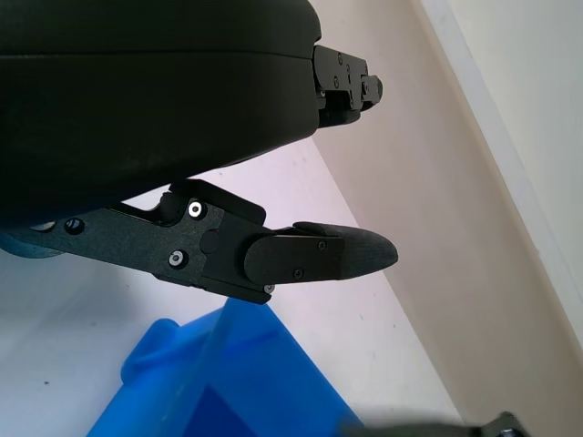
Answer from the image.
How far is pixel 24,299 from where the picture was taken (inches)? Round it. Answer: 6
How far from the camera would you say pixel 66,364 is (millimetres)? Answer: 169
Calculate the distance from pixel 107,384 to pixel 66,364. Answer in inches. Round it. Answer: 1
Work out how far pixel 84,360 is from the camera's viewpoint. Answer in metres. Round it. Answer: 0.18
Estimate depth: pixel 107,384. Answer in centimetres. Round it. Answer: 18
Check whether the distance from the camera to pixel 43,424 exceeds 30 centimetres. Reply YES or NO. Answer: NO
